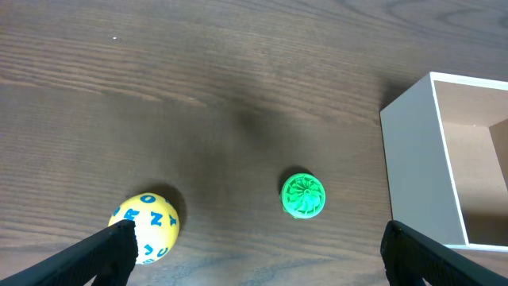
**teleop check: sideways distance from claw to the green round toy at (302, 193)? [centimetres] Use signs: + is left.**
-5.4

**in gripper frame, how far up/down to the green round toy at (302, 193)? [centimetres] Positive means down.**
11.0

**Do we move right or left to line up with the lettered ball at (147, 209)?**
left

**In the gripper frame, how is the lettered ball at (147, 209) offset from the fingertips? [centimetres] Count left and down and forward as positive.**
[10.1, 8.9, 11.8]

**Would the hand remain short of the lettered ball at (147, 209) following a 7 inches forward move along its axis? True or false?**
False

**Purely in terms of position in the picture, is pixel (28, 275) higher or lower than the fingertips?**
Lower

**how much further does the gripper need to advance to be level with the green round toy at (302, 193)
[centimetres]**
17.1

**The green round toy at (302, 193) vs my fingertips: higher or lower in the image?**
Higher

